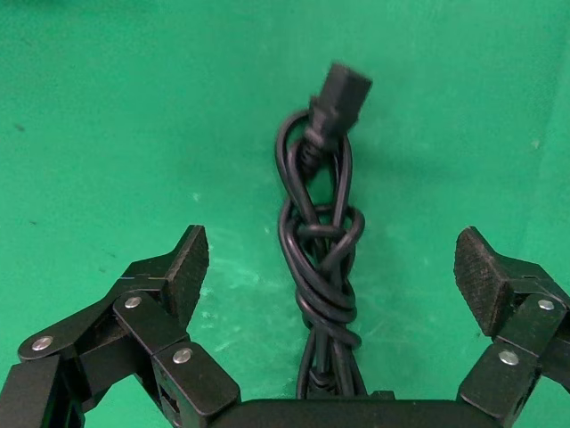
I'd like the distance from the camera to the spot at (277, 392).
=> In camera coordinates, the spot at (277, 392) has a depth of 24.2 cm.
how far apart the spot at (427, 91) and the spot at (103, 69)
=> The spot at (427, 91) and the spot at (103, 69) are 18.1 cm apart.
Give an estimate of the distance between the spot at (63, 186) and the spot at (277, 392).
=> The vector from the spot at (63, 186) to the spot at (277, 392) has a length of 17.8 cm.
Which is at less depth: the spot at (549, 307) or the spot at (103, 69)?
=> From the camera's viewpoint, the closer of the spot at (549, 307) and the spot at (103, 69) is the spot at (549, 307).
